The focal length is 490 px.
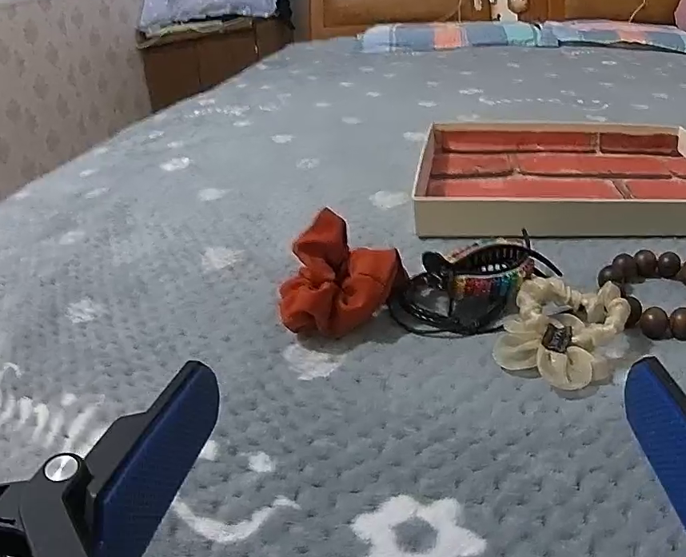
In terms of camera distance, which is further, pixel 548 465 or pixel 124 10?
pixel 124 10

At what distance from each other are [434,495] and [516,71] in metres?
1.112

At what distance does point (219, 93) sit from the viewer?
1.164 meters

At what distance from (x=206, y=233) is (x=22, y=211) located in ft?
1.162

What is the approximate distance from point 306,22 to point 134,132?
139.4 cm

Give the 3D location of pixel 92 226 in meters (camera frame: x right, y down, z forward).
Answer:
(-0.283, -0.050, 0.501)

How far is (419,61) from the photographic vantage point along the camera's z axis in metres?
1.288

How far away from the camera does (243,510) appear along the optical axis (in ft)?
0.667

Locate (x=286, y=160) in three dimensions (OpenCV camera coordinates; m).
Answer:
(-0.075, -0.150, 0.624)

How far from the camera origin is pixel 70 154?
64.24 inches

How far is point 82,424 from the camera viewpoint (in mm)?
246

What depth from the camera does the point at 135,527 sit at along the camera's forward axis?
2.97 inches

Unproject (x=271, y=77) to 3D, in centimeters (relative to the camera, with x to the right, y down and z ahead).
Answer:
(-20.8, -54.1, 126.4)

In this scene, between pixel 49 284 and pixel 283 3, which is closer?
pixel 49 284

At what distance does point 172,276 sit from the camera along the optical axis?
1.287 feet

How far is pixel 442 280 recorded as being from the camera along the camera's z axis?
1.020 feet

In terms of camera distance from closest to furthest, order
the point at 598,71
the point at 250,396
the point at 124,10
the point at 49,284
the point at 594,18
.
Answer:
the point at 250,396
the point at 49,284
the point at 598,71
the point at 594,18
the point at 124,10

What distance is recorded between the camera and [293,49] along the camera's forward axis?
68.43 inches

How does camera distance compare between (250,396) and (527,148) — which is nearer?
(250,396)

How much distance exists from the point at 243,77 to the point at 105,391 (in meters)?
1.269

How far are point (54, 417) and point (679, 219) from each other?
1.572 feet

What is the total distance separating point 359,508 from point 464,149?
1.583 feet

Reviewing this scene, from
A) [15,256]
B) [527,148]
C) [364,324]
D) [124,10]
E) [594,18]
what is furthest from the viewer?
[124,10]
